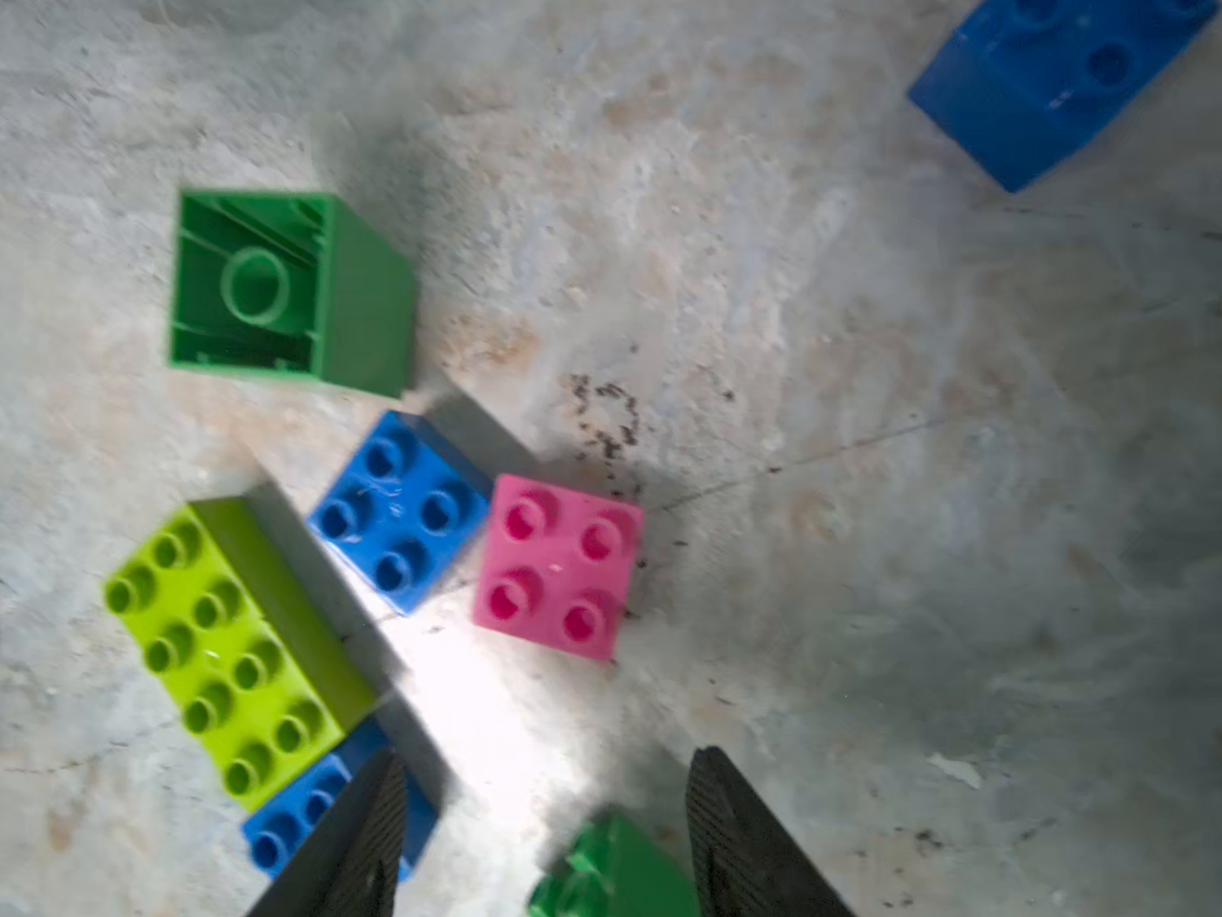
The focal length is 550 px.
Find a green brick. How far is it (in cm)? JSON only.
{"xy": [266, 686], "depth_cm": 12.9}
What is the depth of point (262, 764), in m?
0.128
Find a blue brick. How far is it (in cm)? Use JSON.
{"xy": [407, 503], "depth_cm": 12.2}
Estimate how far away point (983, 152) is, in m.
0.119
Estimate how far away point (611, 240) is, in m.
0.133
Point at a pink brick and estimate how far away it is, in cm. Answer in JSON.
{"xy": [559, 537], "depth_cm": 11.6}
